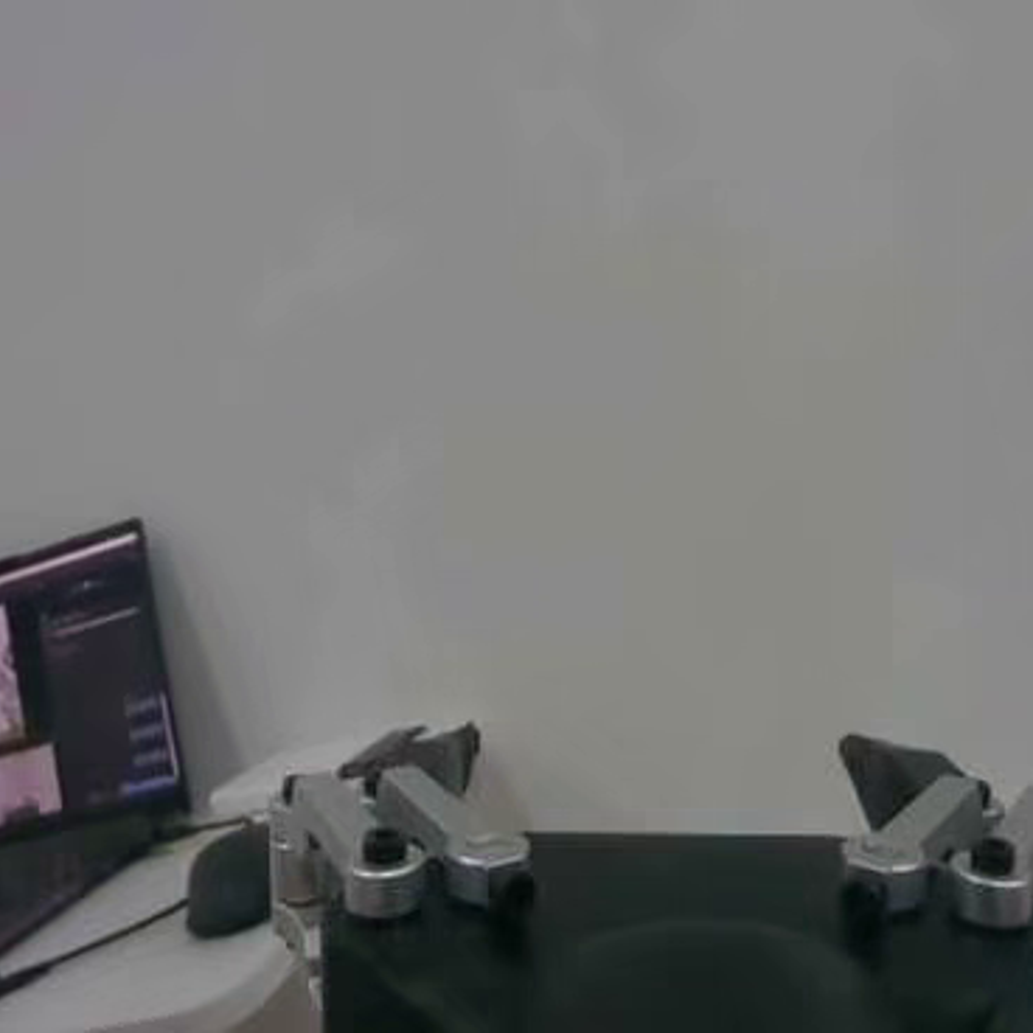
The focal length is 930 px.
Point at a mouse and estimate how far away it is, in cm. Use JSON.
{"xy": [225, 877], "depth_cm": 51.3}
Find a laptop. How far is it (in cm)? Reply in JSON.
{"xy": [9, 745], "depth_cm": 81.4}
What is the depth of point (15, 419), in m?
0.825
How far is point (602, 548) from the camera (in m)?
0.730
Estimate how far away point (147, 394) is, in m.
0.798
